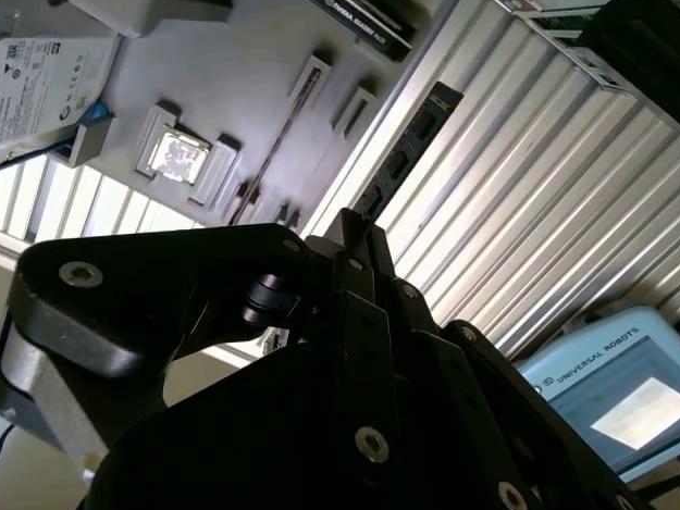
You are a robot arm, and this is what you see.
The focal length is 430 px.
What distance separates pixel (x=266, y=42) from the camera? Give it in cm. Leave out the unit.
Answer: 28.2
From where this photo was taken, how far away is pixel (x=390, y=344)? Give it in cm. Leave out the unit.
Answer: 8.8
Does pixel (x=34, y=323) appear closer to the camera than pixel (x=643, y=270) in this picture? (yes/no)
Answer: Yes.
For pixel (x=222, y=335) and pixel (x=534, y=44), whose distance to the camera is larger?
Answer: pixel (x=534, y=44)
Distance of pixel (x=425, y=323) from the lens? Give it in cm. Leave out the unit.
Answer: 11.1
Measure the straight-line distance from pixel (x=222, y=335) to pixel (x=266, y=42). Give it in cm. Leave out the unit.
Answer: 24.4
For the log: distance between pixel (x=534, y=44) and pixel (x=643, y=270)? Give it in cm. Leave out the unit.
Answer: 22.5
